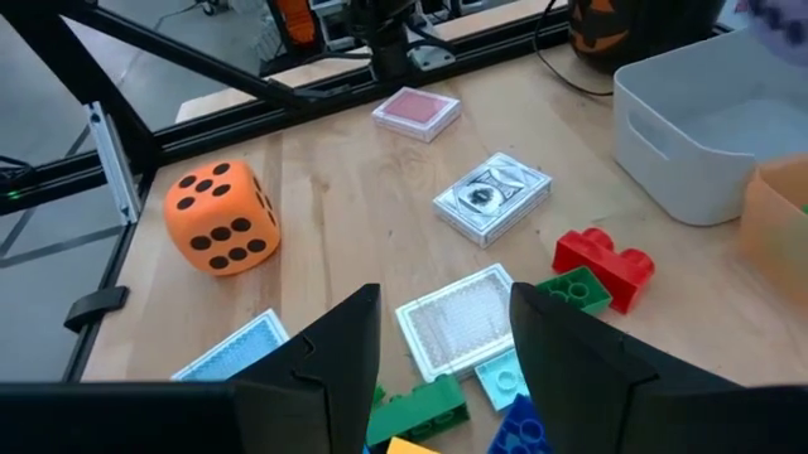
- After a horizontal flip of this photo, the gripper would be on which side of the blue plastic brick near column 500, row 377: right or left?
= right
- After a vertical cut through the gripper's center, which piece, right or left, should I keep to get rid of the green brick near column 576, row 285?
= left
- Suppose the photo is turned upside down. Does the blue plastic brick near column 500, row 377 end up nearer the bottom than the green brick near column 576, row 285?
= no
